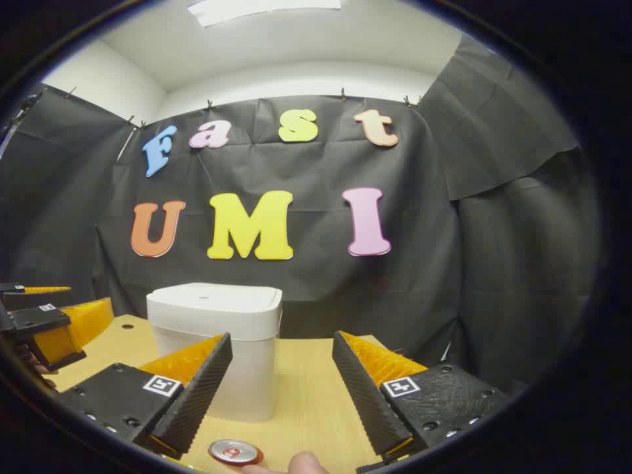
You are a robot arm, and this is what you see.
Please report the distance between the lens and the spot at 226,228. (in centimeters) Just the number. 77.9
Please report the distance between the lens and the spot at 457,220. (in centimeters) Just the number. 75.3
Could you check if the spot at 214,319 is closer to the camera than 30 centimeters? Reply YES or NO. YES
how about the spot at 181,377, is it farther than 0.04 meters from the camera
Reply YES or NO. YES
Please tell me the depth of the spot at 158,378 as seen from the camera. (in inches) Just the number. 2.0
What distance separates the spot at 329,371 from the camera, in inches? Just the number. 18.3
